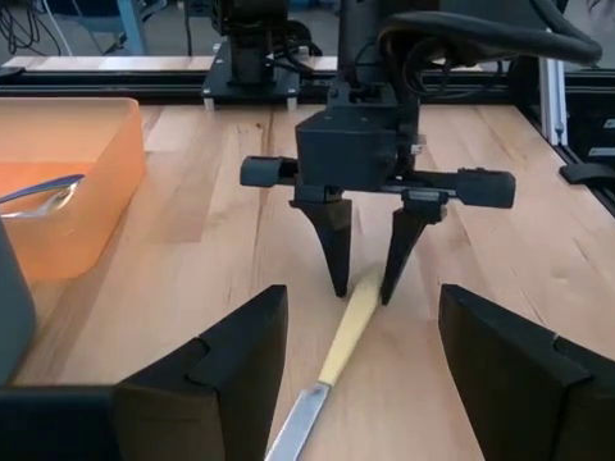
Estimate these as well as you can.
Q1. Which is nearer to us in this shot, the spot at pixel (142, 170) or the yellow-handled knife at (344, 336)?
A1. yellow-handled knife at (344, 336)

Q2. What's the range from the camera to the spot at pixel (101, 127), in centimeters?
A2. 42.6

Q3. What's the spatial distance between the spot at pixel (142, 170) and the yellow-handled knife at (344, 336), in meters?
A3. 0.271

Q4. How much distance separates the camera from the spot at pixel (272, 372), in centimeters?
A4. 8.7

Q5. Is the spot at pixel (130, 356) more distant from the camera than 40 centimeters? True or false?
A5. False

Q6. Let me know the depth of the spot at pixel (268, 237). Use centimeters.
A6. 35.4

